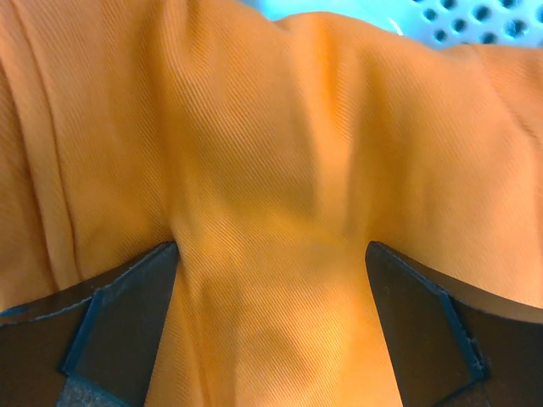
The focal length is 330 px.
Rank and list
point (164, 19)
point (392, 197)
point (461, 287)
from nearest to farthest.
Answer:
point (461, 287), point (164, 19), point (392, 197)

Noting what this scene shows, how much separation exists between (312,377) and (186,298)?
0.219ft

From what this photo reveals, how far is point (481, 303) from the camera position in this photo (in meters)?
0.078

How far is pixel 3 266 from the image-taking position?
0.122 metres

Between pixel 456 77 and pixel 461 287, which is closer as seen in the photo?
pixel 461 287

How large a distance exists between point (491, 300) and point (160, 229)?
0.113 m

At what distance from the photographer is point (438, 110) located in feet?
0.396

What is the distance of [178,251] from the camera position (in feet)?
0.444

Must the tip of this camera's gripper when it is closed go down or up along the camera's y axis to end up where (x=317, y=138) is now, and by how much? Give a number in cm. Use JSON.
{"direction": "up", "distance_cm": 4.6}

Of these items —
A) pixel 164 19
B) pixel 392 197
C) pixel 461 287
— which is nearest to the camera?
pixel 461 287

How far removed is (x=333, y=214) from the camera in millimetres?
139

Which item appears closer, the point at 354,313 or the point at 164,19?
the point at 164,19

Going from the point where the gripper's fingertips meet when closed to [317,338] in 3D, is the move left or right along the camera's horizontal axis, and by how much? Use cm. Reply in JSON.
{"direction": "right", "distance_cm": 2.1}

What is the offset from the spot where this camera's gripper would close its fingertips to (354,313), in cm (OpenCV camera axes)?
(3.9, 3.0, 0.6)

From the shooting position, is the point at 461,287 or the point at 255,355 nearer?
the point at 461,287

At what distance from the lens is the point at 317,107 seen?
127 millimetres

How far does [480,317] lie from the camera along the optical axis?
0.068 metres

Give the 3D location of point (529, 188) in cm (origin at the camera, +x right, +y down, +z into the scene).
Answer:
(9.7, -0.7, 12.5)

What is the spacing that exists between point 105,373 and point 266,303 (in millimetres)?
67

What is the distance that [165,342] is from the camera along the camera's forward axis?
0.138 meters

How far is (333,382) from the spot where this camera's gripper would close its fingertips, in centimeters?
6.9

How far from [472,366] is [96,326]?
0.089 metres

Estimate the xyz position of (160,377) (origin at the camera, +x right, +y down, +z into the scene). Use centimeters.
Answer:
(-4.8, 7.2, 13.8)

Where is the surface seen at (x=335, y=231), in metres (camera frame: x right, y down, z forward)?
(0.026, 0.011, 0.144)

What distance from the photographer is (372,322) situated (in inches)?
6.13

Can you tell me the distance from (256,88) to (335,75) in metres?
0.032
